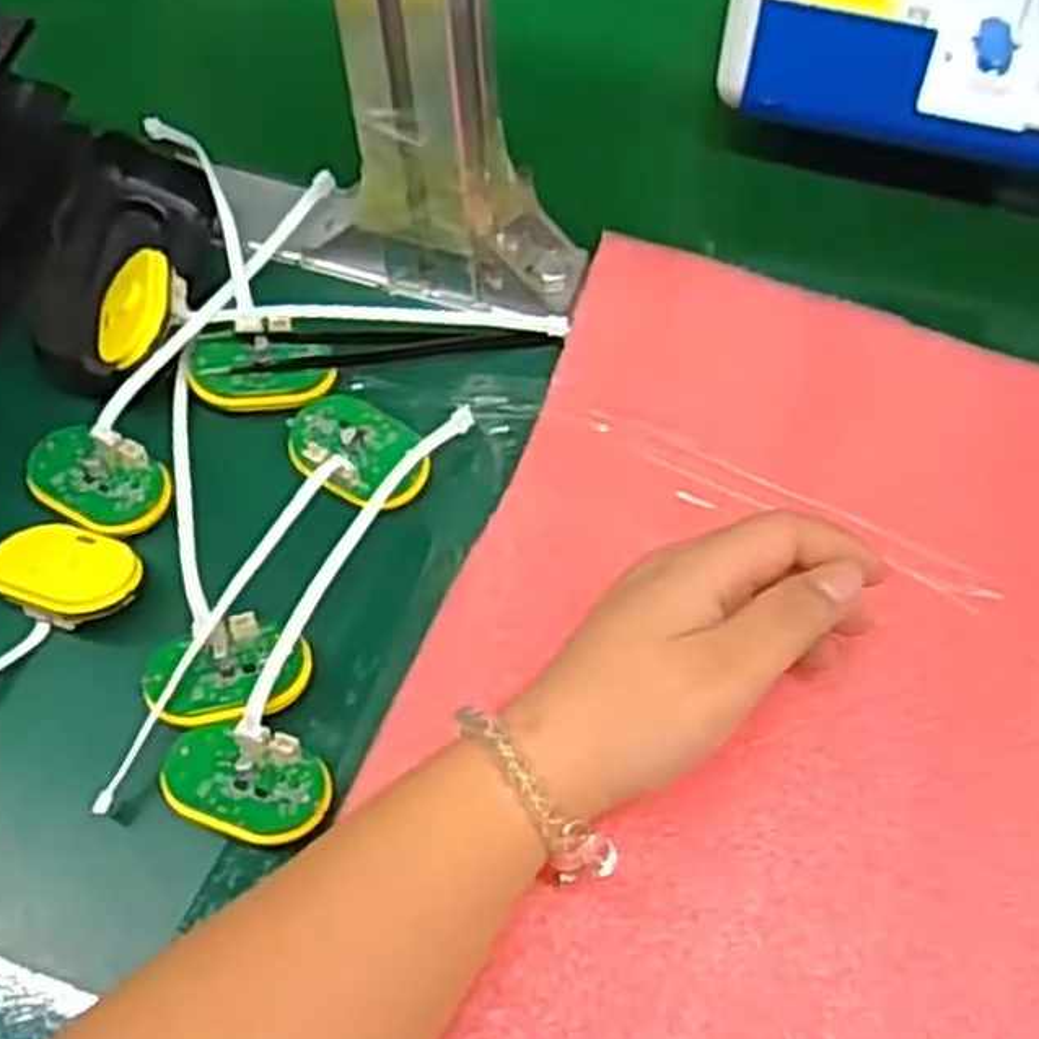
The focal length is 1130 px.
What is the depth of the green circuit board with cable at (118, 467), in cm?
44.0
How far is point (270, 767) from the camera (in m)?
0.387
